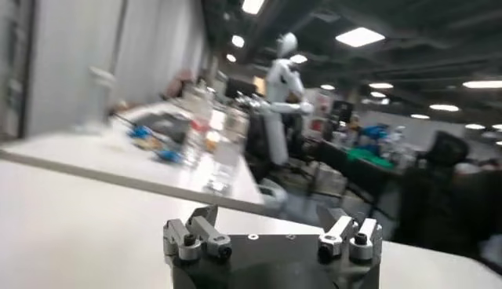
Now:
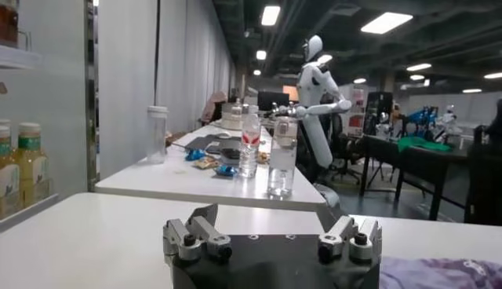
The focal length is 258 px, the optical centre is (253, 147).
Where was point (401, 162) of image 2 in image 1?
[348, 171]
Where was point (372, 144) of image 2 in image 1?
[326, 150]
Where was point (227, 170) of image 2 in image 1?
[170, 155]
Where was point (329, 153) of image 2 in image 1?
[284, 151]
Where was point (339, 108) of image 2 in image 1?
[300, 110]
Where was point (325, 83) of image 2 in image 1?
[291, 83]
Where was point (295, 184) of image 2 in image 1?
[237, 180]
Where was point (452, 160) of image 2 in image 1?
[391, 177]
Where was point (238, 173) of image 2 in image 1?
[182, 160]
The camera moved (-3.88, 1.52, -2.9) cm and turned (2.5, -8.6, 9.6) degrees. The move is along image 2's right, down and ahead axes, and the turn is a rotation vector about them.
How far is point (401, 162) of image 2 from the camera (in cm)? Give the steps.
Match in image 1: (348, 171)
Lens distortion: small
Without the rotation = (348, 171) rotated by (-2.5, 8.6, -9.6) degrees = (399, 164)
Disparity in x = 399 - 401 = -2 px, too small to triangulate
Depth ≈ 229.2 cm
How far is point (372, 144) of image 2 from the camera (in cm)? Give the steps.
Match in image 1: (326, 150)
Lens distortion: small
Without the rotation = (326, 150) rotated by (-2.5, 8.6, -9.6) degrees = (370, 145)
Disparity in x = 370 - 372 = -2 px, too small to triangulate
Depth ≈ 267.1 cm
